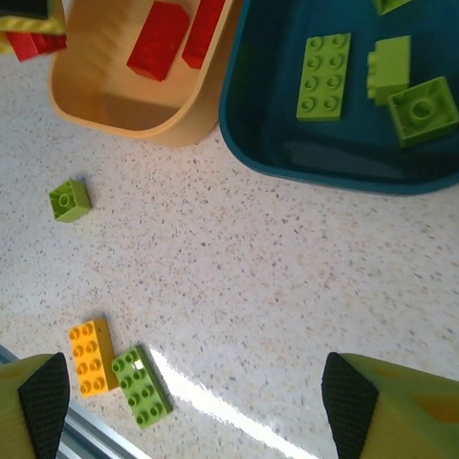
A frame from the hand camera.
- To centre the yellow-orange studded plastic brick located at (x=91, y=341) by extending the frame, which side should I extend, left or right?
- left
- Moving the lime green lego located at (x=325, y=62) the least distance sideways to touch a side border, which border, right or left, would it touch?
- right
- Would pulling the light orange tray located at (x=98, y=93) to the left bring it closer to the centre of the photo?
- no
